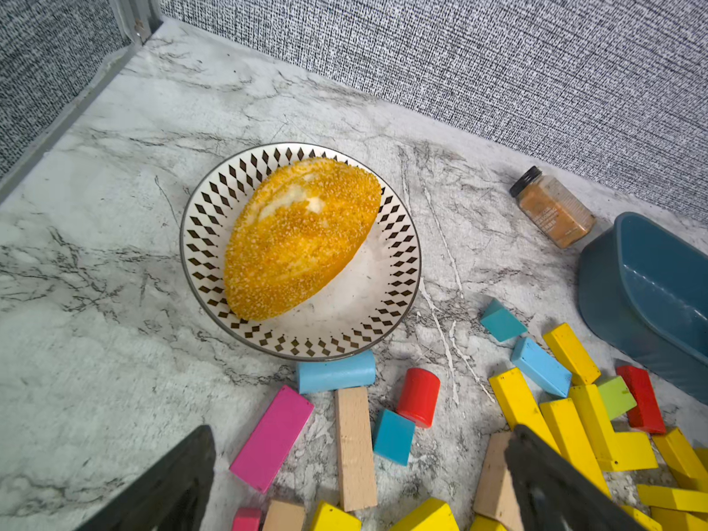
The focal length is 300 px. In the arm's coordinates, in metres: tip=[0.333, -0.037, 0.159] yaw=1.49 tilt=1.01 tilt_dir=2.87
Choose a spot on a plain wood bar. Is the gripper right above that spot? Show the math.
Plain wood bar: pixel (354, 446)
Going straight down, the gripper lands at: (298, 443)
Error right in the image ≈ 0.038 m
Error up in the image ≈ -0.002 m
Image right, in the arm's axes = (cos(yaw), sin(yaw)) = (cos(1.49), sin(1.49)) = (0.081, 0.997)
Image up, in the arm's axes = (-sin(yaw), cos(yaw)) = (-0.997, 0.081)
Move = error right · image right + error up · image up = 0.038 · (0.081, 0.997) + (-0.002) · (-0.997, 0.081) = (0.005, 0.038) m
New position = tip + move = (0.333, -0.037) + (0.005, 0.038) = (0.338, 0.001) m
Length of the move = √(0.005² + 0.038²) = 0.038 m
Lined up (within 0.02 m)? 0.038 ≥ 0.02, so no
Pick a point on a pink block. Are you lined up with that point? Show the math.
Pink block: pixel (272, 436)
Going straight down, the gripper lands at: (298, 443)
Error right in the image ≈ -0.020 m
Error up in the image ≈ 0.003 m
Image right, in the arm's axes = (cos(yaw), sin(yaw)) = (cos(1.49), sin(1.49)) = (0.081, 0.997)
Image up, in the arm's axes = (-sin(yaw), cos(yaw)) = (-0.997, 0.081)
Move = error right · image right + error up · image up = -0.020 · (0.081, 0.997) + 0.003 · (-0.997, 0.081) = (-0.005, -0.020) m
New position = tip + move = (0.333, -0.037) + (-0.005, -0.020) = (0.328, -0.057) m
Length of the move = √((-0.005)² + (-0.020)²) = 0.021 m
Lined up (within 0.02 m)? 0.021 ≥ 0.02, so no
